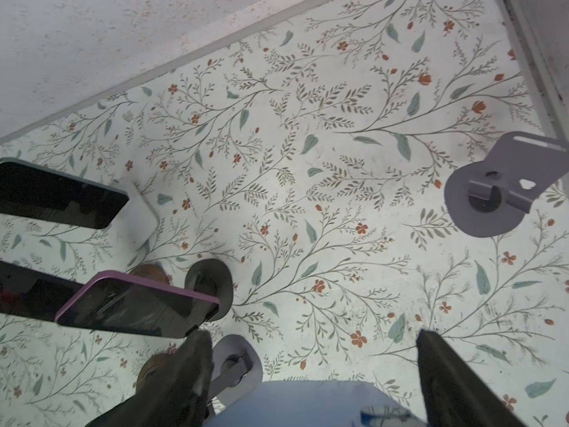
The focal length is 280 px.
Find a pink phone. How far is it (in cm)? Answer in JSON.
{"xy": [122, 302], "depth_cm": 27.1}
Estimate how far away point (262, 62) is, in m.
0.44
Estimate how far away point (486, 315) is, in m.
0.31
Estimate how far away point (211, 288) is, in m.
0.39
